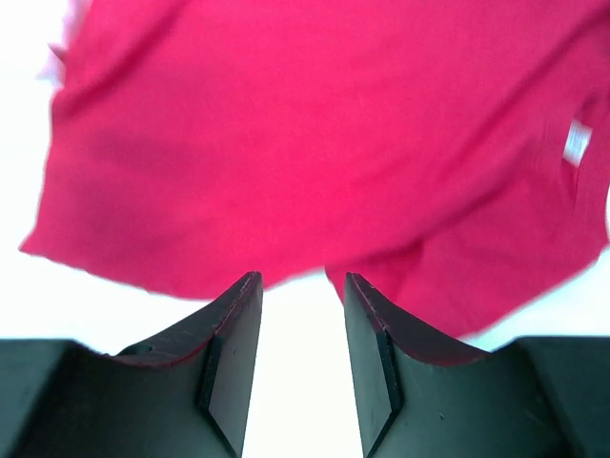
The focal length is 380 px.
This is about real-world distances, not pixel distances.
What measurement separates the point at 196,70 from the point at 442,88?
27.1 centimetres

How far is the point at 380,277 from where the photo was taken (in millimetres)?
363

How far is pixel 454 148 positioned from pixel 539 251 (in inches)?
4.80

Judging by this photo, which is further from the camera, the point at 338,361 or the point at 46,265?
the point at 46,265

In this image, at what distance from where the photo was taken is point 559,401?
0.097ft

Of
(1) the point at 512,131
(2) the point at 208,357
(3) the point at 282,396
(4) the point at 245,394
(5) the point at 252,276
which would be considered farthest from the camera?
(3) the point at 282,396

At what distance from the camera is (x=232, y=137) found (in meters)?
0.41

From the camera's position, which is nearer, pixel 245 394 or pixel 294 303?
pixel 245 394

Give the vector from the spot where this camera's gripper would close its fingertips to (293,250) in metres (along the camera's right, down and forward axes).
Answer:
(-0.009, 0.003, 0.237)

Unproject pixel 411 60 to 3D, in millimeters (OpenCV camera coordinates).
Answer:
(112, -170, 380)

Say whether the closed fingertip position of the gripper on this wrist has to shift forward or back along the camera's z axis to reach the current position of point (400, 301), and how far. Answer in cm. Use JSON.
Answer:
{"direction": "forward", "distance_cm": 19.8}

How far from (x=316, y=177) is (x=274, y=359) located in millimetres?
191

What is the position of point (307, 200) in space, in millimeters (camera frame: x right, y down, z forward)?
(6, -27, 389)

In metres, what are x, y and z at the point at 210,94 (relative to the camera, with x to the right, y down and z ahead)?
(-0.104, -0.150, 0.425)

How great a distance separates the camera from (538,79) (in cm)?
35.1

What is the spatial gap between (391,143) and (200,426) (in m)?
0.35

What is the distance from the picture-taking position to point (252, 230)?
1.311ft

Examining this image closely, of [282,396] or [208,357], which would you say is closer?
[208,357]

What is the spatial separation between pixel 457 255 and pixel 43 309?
47.6 centimetres

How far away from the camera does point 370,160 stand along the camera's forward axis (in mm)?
379

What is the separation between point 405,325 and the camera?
89 millimetres

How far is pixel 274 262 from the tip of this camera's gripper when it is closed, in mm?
244

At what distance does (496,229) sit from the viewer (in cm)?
34.6

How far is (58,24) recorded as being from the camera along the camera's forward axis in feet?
1.48

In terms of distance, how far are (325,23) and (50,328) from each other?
0.47 meters

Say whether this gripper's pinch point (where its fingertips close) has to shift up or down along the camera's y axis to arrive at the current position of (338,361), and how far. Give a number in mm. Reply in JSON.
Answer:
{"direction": "down", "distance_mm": 112}

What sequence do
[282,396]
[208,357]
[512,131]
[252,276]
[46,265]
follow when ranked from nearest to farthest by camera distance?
[208,357]
[252,276]
[512,131]
[282,396]
[46,265]
